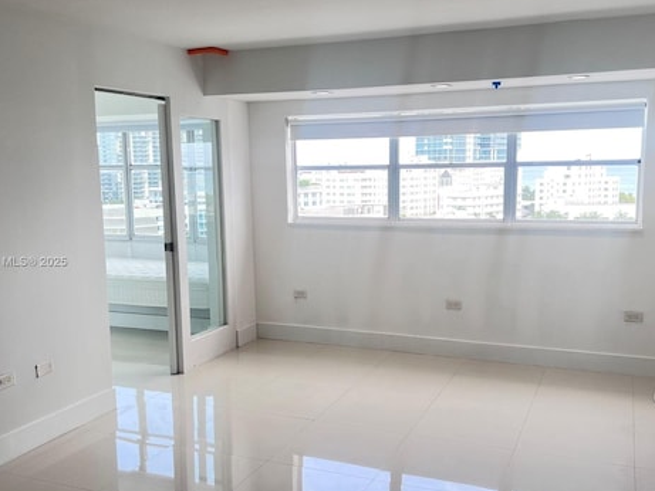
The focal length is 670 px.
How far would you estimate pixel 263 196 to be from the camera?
19.6 ft

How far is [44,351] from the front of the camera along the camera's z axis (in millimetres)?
3863

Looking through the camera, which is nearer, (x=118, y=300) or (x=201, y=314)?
(x=201, y=314)

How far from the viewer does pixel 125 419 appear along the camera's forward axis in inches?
166

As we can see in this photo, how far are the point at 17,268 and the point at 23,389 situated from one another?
67 centimetres

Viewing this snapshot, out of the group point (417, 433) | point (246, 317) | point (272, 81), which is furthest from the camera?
point (246, 317)

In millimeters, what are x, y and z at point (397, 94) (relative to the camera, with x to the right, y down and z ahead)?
(544, -1178, 5261)

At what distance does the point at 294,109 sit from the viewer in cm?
575

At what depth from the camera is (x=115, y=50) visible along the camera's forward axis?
14.2 feet

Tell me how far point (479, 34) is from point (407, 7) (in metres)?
0.83

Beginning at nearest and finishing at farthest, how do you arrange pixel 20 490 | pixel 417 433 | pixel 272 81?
1. pixel 20 490
2. pixel 417 433
3. pixel 272 81

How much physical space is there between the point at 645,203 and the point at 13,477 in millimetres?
4360

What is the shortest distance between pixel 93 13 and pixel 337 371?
297cm

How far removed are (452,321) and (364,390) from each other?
1179 mm

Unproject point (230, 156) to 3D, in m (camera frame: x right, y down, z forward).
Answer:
(-0.81, -0.74, 5.67)

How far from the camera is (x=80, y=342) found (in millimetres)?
4112

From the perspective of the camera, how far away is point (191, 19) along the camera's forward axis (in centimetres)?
394

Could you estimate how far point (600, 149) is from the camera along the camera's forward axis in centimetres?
495

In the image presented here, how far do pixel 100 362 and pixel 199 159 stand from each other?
184cm

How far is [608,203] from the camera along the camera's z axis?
16.2ft

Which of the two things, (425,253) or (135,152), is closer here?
(425,253)

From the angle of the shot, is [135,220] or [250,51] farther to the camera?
[135,220]

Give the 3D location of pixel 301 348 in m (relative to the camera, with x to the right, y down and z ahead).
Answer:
(-0.22, 0.90, 5.82)
